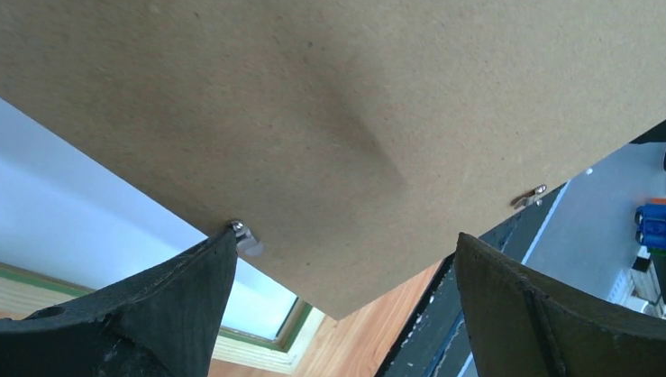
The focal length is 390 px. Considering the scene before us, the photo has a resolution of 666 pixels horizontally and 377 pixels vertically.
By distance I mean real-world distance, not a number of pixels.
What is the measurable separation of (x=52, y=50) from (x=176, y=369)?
0.081 metres

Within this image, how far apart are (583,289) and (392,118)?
642 millimetres

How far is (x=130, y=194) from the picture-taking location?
0.218m

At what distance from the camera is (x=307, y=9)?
102 mm

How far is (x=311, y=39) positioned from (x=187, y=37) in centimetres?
3.2

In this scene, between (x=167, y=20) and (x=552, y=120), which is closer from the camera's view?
(x=167, y=20)

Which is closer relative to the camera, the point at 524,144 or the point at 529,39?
the point at 529,39

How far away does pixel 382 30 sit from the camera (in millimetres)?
112

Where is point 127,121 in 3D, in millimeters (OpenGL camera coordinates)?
(-57, 19, -110)

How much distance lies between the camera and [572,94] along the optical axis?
0.162m

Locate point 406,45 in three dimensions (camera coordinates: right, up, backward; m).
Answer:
(0.023, 0.043, -0.118)

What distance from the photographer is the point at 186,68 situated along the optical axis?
0.105 metres

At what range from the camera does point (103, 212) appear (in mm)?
212

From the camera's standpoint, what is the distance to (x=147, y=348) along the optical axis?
0.083 m

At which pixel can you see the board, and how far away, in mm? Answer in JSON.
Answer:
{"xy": [319, 92], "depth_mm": 120}

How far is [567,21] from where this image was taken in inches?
5.29

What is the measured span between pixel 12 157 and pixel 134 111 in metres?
0.124

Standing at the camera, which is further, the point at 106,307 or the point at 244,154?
the point at 244,154
